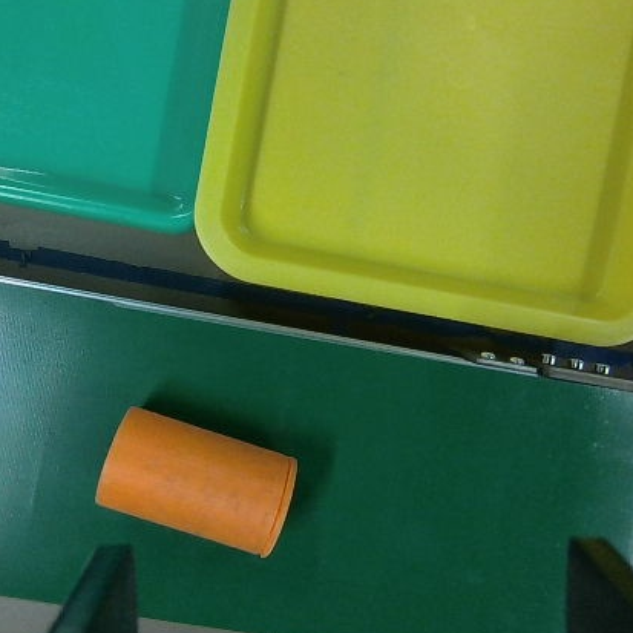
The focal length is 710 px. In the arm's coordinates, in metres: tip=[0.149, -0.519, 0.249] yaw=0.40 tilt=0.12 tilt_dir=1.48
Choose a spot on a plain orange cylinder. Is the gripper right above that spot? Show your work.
Plain orange cylinder: at (178, 475)
Spot straight below the gripper: (297, 419)
Gap right in the picture ~ -0.055 m
Gap up in the picture ~ -0.019 m
Picture right, in the arm's axes = (cos(yaw), sin(yaw)) = (cos(0.40), sin(0.40)) = (0.921, 0.389)
Picture up, in the arm's axes = (-sin(yaw), cos(yaw)) = (-0.389, 0.921)
Move = gap right * picture right + gap up * picture up = -0.055 * (0.921, 0.389) + (-0.019) * (-0.389, 0.921) = (-0.043, -0.039) m
Target = tip + move = (0.149, -0.519) + (-0.043, -0.039) = (0.106, -0.558) m
Distance to move = sqrt((-0.043)**2 + (-0.039)**2) = 0.058 m
Lined up (within 0.02 m)? 0.058 >= 0.02, so no
